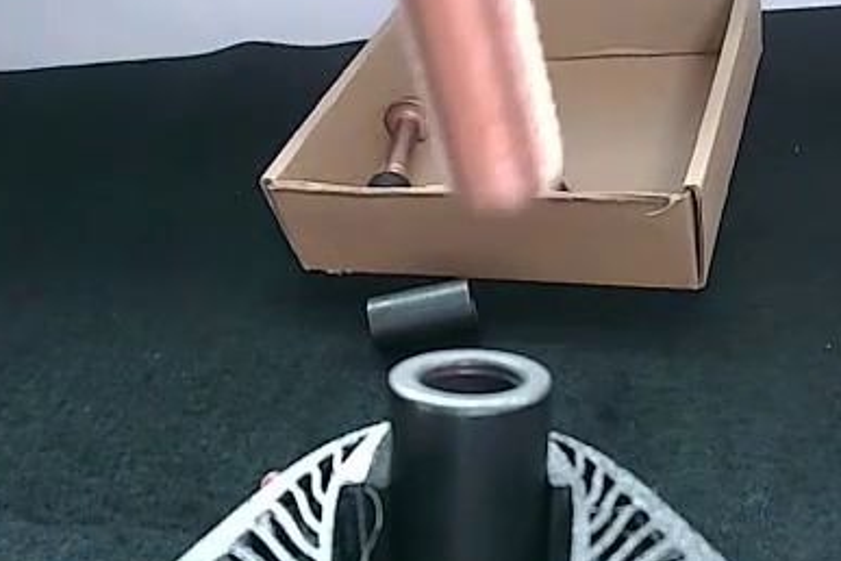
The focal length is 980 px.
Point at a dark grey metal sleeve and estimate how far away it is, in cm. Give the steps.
Position in the image: (468, 409)
Edges: (387, 515), (546, 517)
Size in the image = √((546 - 387)² + (517 - 515)²) = 159 px
True size ≈ 1.9 cm
Depth = focal length × true size / size in the image = 980 × 1.9 / 159 = 11.7 cm
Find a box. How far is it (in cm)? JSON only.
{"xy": [653, 53], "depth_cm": 43.8}
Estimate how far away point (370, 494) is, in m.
0.12
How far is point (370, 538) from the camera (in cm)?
11.7
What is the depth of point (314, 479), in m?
0.12
